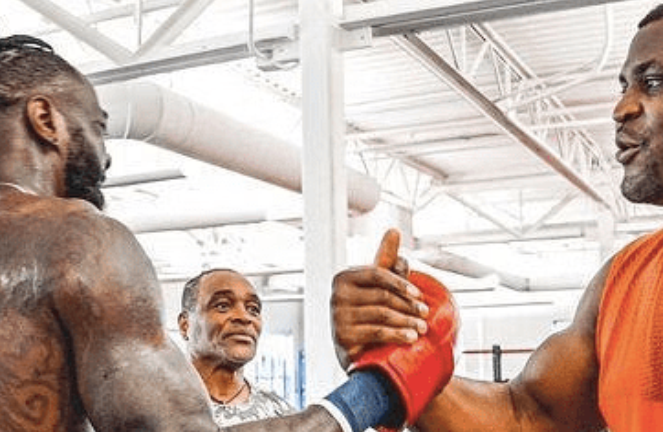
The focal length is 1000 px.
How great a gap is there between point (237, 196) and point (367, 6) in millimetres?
4608

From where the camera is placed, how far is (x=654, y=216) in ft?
41.6

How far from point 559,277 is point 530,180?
4.29 metres

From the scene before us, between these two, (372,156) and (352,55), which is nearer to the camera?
(352,55)

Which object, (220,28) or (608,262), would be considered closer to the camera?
(608,262)

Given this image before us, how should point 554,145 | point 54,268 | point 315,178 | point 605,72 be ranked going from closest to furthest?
1. point 54,268
2. point 315,178
3. point 605,72
4. point 554,145

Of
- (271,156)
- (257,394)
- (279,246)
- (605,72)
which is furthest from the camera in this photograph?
(279,246)

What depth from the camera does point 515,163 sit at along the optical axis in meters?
10.8

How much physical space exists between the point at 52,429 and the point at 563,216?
44.0 ft

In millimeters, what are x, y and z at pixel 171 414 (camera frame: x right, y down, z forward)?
(-239, 296, 1480)

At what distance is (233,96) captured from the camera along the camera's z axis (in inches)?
322

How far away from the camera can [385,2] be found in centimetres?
444

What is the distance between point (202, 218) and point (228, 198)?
0.37 metres

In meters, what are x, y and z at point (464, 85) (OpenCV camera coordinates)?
(0.85, -0.83, 6.37)

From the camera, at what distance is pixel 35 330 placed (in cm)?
158

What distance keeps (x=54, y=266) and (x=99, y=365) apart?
18 cm

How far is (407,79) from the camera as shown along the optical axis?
316 inches

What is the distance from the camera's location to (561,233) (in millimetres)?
13209

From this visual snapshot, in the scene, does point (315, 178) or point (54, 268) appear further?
point (315, 178)

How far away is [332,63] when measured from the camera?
14.7ft

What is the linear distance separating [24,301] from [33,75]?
487 millimetres

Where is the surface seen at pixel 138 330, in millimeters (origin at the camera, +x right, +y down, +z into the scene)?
(-299, 178, 1549)

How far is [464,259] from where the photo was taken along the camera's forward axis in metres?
12.3
